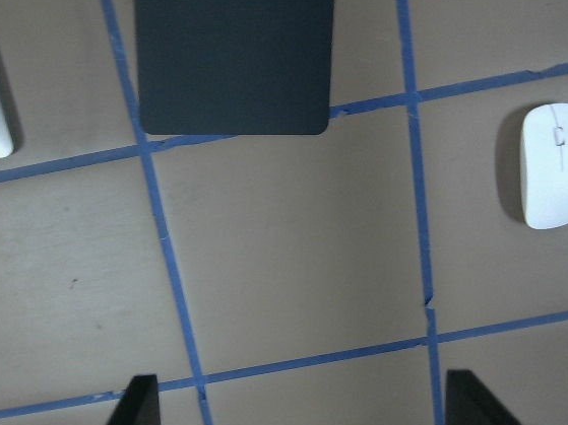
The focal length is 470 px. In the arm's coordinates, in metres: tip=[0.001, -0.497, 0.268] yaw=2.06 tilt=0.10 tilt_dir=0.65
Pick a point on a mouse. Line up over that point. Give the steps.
Mouse: at (554, 127)
Where the gripper would land: (272, 211)
Error right in the image ≈ 0.238 m
Error up in the image ≈ 0.073 m
Image right, in the arm's axes = (cos(yaw), sin(yaw)) = (cos(2.06), sin(2.06)) = (-0.470, 0.883)
Image up, in the arm's axes = (-sin(yaw), cos(yaw)) = (-0.883, -0.470)
Move = error right · image right + error up · image up = 0.238 · (-0.470, 0.883) + 0.073 · (-0.883, -0.470) = (-0.176, 0.176) m
Goal = tip + move = (0.001, -0.497) + (-0.176, 0.176) = (-0.175, -0.321) m
Length of the move = √((-0.176)² + 0.176²) = 0.249 m
Lined up already (within 0.02 m)? 0.249 ≥ 0.02, so no
